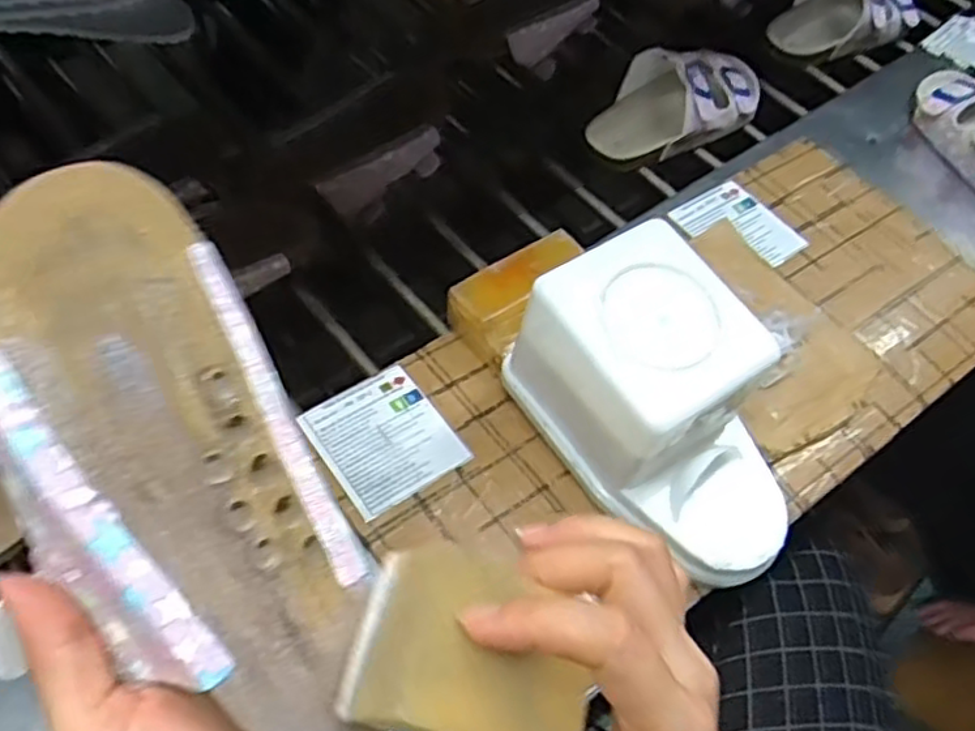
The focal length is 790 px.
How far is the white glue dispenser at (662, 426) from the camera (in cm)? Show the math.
Edge pixels: (536, 279), (783, 547)
True size ≈ 20.5 cm
Size in the image = √((783 − 536)² + (547 − 279)²) = 364 px
Distance = focal length × true size / size in the image = 790 × 20.5 / 364 = 44.5 cm
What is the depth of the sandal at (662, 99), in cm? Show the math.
Edge pixels: (585, 135), (758, 78)
True size ≈ 15.9 cm
Size in the image = √((758 − 585)² + (135 − 78)²) = 182 px
Distance = focal length × true size / size in the image = 790 × 15.9 / 182 = 69.0 cm
